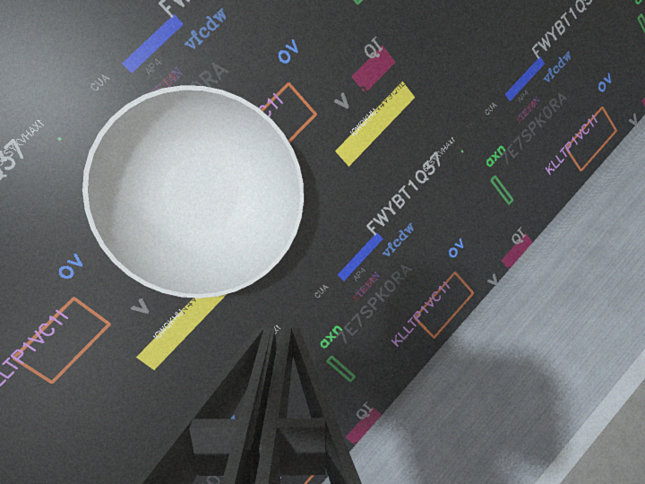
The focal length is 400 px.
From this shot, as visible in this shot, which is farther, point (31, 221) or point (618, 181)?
point (618, 181)

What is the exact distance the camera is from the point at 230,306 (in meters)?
0.357

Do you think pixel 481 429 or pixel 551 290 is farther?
pixel 551 290

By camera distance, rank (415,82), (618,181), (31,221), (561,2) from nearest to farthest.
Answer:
1. (31,221)
2. (415,82)
3. (561,2)
4. (618,181)

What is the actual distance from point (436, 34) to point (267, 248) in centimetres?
25.4

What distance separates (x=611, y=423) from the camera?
73.79 inches

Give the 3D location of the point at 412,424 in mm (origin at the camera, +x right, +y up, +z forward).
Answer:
(90, -181, 399)

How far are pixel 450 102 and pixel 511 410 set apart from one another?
0.283m

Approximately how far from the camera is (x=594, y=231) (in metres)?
0.409

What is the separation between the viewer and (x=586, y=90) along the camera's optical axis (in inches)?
16.99

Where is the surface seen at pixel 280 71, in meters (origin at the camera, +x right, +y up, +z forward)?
(-0.035, 0.144, 0.339)

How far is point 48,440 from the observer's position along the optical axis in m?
0.330

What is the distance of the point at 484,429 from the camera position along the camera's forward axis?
34.2 centimetres

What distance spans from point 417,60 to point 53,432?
45.1cm

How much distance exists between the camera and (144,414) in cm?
34.9

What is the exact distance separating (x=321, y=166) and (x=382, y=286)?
132 millimetres

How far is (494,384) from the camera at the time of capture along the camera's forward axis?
0.366 metres

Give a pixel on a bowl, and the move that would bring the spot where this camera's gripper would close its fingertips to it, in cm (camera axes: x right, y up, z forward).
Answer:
(193, 191), offset (-9.7, 6.2, 24.8)
